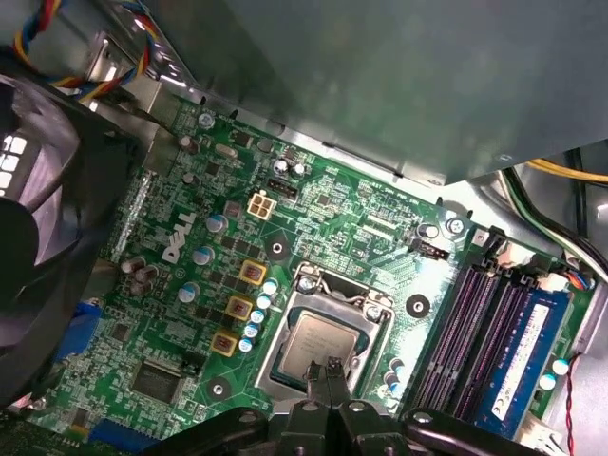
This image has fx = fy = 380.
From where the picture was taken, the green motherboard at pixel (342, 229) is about 18.6 cm away.
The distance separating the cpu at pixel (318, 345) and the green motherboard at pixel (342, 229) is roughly 5.7 cm.
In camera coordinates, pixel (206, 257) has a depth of 17.6 cm.
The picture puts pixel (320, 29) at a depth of 9.2 cm.
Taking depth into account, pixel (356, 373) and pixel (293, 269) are 5.9 cm apart.
